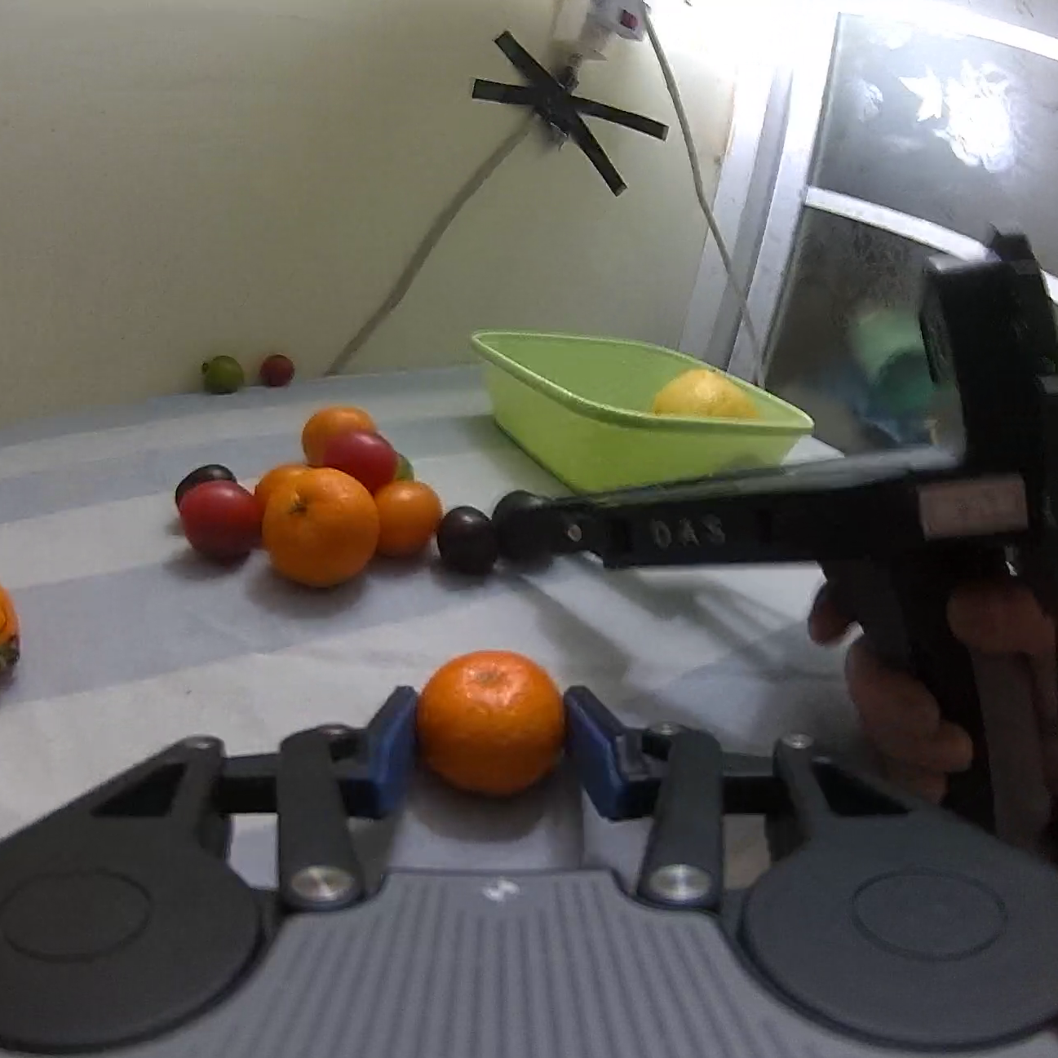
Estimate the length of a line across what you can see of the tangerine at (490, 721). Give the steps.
Physical span ~ 3.3 cm
Opposite edges: (490, 651), (490, 794)
Apparent span = 794 - 651 = 143 px
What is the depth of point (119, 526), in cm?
23.3
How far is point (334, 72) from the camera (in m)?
0.33
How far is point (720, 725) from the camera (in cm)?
19.1
